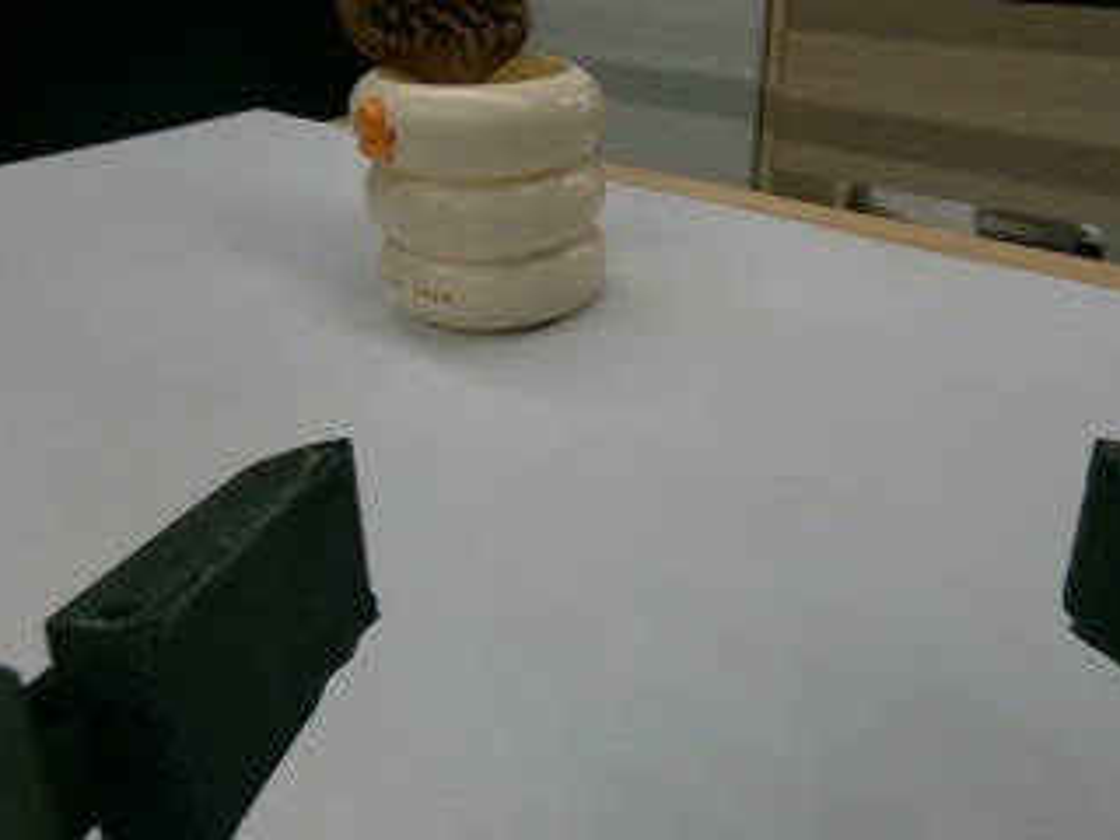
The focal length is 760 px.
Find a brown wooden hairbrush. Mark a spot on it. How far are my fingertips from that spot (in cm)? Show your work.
Where the fingertips would meet: at (706, 463), depth: about 11.2 cm
Brown wooden hairbrush: at (442, 43), depth: about 30.0 cm
Forward = object depth - fingertip depth = 30.0 - 11.2 = 18.8 cm
Right of the fingertips: about -8.9 cm
Down from the fingertips: about -15.5 cm
Straight-line distance = sqrt(forward^2 + right^2 + down^2) = sqrt(18.8^2 + (-8.9)^2 + (-15.5)^2) = 25.9 cm
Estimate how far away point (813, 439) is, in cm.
26.9
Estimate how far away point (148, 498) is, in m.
0.239
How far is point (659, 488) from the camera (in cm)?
24.7
